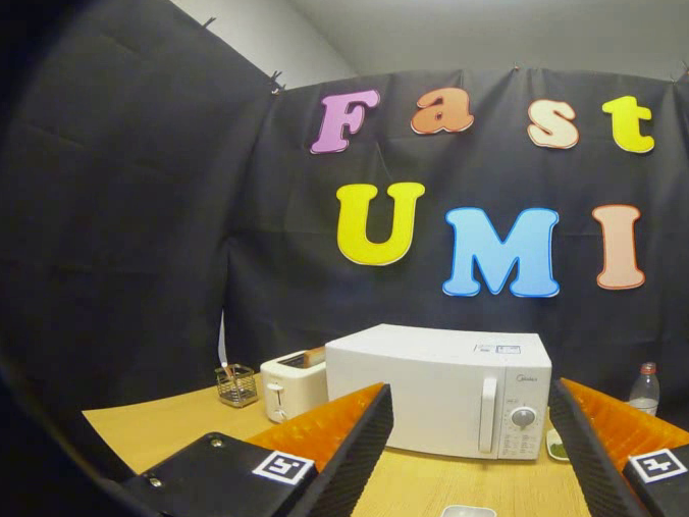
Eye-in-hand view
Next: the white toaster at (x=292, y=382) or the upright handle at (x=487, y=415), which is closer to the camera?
I'd say the upright handle.
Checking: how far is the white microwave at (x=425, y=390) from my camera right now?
About 50.9 centimetres.
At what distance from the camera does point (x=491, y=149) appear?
Somewhere near 98.4 centimetres.
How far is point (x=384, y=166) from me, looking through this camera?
Depth: 114.3 centimetres.
